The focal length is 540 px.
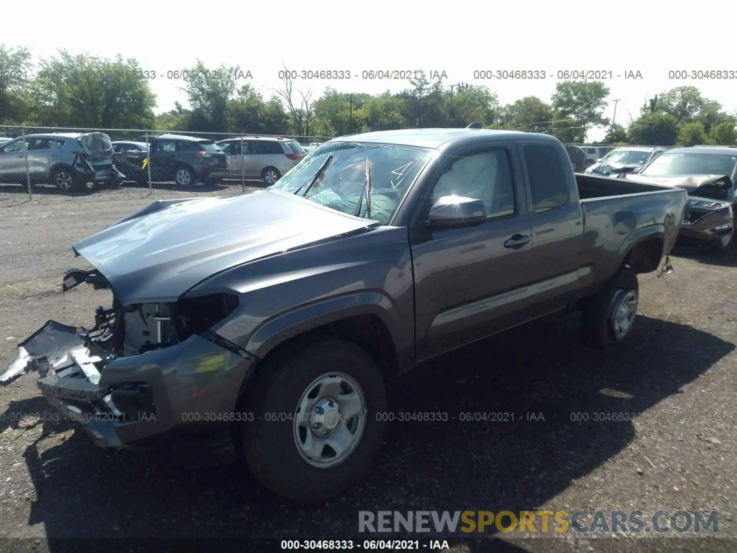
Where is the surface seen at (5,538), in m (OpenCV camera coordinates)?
(-1.77, 1.28, 2.65)

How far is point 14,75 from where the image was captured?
41.9 metres

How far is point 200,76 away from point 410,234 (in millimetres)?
44642

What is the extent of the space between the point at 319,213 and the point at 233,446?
155 cm

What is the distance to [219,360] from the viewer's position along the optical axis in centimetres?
255

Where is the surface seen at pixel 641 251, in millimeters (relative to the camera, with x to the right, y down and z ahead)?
(2755, -254, 5484)

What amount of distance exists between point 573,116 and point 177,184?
189 ft

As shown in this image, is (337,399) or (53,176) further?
(53,176)

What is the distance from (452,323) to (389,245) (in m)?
0.79

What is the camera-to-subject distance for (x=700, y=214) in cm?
918

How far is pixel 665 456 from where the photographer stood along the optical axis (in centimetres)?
350

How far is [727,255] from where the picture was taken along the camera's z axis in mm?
9609

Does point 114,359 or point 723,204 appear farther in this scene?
point 723,204

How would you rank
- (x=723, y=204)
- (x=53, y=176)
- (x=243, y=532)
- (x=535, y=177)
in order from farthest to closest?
1. (x=53, y=176)
2. (x=723, y=204)
3. (x=535, y=177)
4. (x=243, y=532)

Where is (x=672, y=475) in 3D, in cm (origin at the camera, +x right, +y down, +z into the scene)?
(184, 121, 330)

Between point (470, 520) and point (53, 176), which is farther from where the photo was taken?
point (53, 176)

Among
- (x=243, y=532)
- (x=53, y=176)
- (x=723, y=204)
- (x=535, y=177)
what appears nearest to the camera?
(x=243, y=532)

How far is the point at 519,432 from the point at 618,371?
1.54 metres

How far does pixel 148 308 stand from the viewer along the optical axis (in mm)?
2859

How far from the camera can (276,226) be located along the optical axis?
3281 millimetres

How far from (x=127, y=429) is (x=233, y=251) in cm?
101

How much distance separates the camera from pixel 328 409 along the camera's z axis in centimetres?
292

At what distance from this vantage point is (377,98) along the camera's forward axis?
5156 cm
